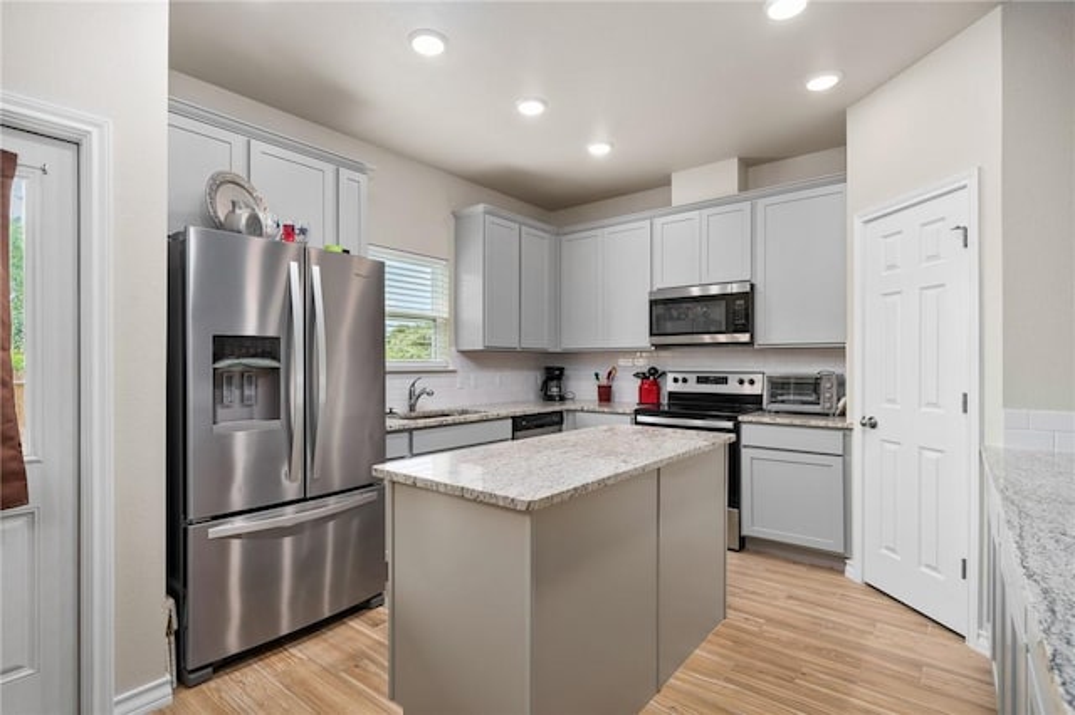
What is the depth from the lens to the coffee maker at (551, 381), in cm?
521.5
